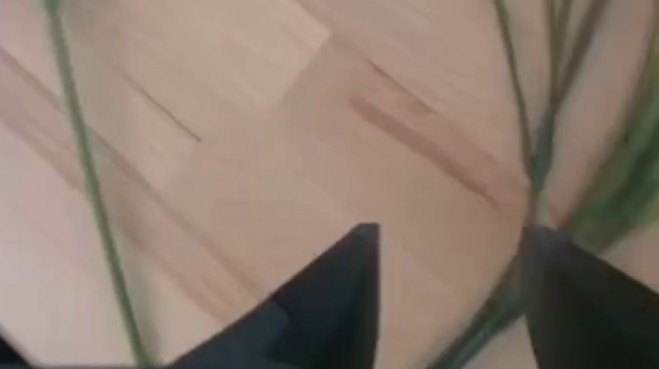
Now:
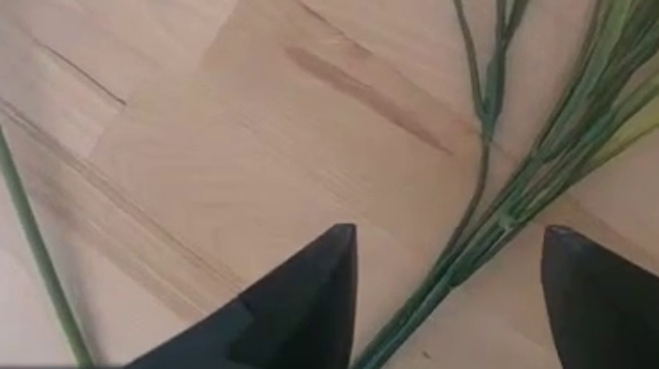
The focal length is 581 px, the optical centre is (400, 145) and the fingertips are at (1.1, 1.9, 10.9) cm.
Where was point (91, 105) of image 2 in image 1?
[171, 141]
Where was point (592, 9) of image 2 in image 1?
[637, 83]
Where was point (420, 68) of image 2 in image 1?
[474, 125]
